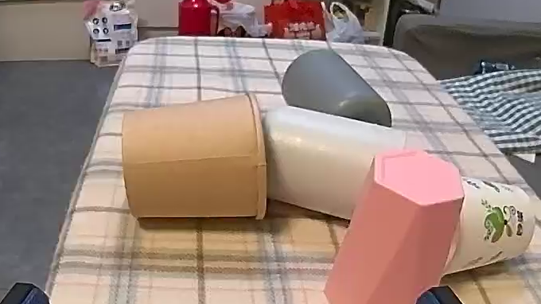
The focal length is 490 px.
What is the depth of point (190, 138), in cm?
29.7
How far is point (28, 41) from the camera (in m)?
1.873
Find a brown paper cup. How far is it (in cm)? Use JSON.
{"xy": [189, 158], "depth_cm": 29.4}
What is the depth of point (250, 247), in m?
0.318
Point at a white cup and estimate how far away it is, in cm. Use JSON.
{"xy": [498, 216], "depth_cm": 27.1}
